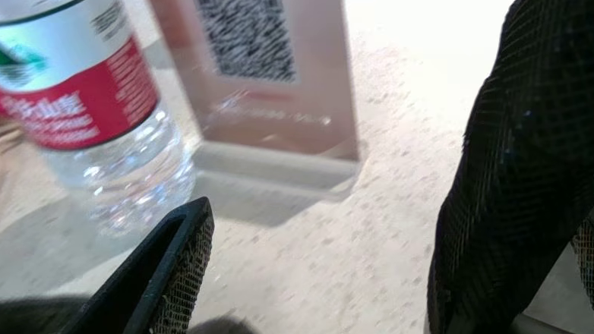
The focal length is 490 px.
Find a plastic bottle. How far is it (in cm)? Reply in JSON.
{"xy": [34, 14], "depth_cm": 17.5}
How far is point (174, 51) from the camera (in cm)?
25.6
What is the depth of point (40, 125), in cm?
20.7
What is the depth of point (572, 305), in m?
0.208
